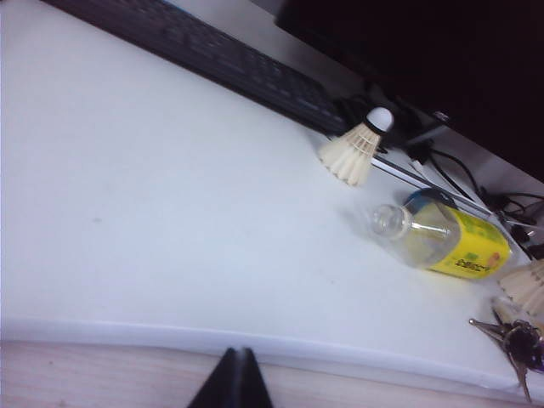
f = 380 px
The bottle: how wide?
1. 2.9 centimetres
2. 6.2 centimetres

2.

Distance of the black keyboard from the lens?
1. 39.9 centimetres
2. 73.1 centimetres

1.

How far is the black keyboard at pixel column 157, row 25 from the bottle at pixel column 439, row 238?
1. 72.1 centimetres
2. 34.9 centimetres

2.

